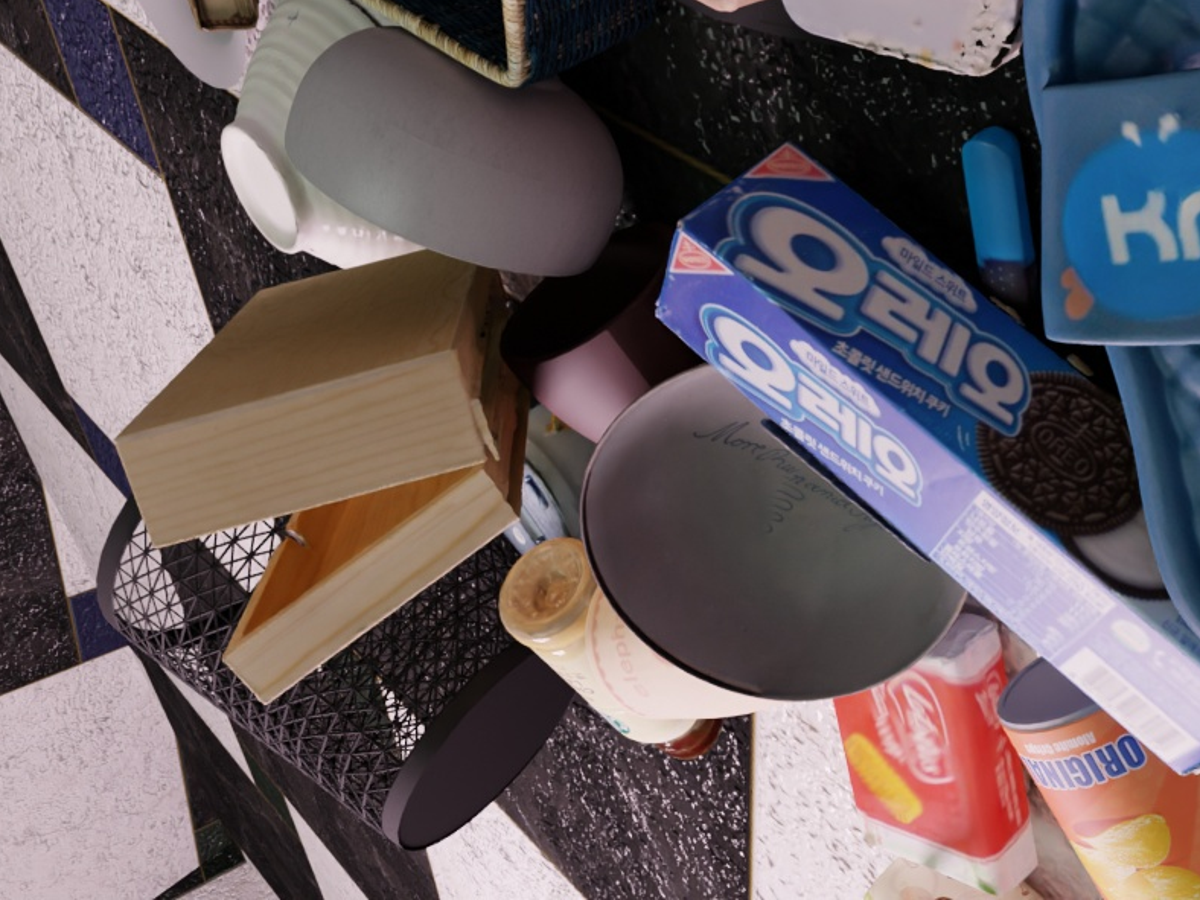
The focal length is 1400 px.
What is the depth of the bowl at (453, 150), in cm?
55.5
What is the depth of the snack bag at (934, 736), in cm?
57.4
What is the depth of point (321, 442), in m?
0.551
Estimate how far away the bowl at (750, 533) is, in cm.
53.9
